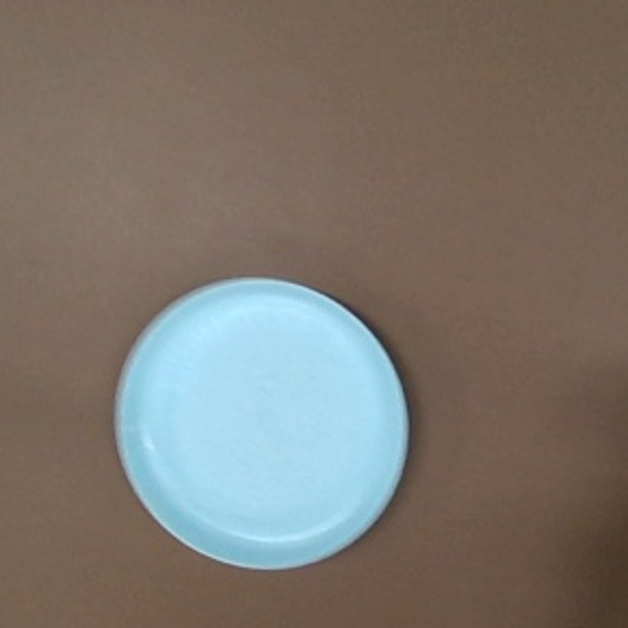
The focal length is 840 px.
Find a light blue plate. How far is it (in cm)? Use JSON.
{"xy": [260, 412], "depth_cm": 54.7}
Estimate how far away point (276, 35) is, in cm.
51.3
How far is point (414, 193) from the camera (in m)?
0.521
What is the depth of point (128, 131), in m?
0.530
